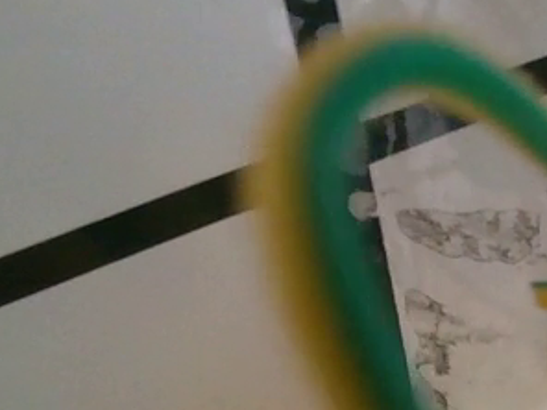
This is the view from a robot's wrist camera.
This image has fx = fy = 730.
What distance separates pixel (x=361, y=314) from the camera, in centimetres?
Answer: 7.1 centimetres
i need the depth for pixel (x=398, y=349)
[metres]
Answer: 0.076 metres
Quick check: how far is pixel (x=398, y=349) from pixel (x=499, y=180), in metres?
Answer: 0.021 metres
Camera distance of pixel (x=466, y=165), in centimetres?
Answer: 6.8 centimetres
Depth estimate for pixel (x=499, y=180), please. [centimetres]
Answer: 7.0 centimetres
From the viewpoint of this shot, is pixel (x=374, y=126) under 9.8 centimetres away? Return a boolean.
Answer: true
